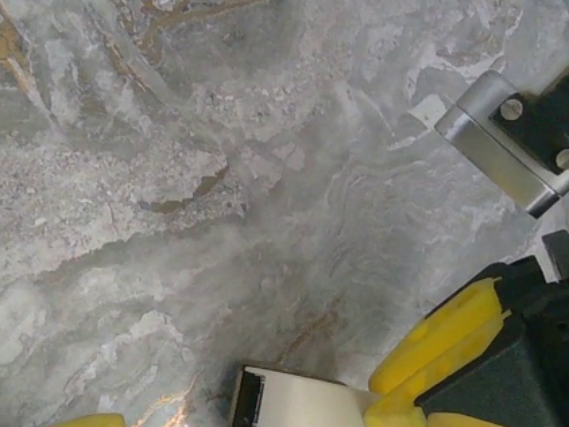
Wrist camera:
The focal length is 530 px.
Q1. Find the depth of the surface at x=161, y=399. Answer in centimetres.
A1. around 17.0 cm

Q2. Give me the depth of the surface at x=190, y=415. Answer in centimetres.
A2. around 17.5 cm

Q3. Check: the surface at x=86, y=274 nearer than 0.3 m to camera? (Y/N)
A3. Y

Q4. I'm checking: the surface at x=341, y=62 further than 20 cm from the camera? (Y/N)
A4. Y

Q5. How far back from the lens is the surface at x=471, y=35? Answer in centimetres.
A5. around 33.4 cm

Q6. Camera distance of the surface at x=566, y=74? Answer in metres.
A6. around 0.137 m

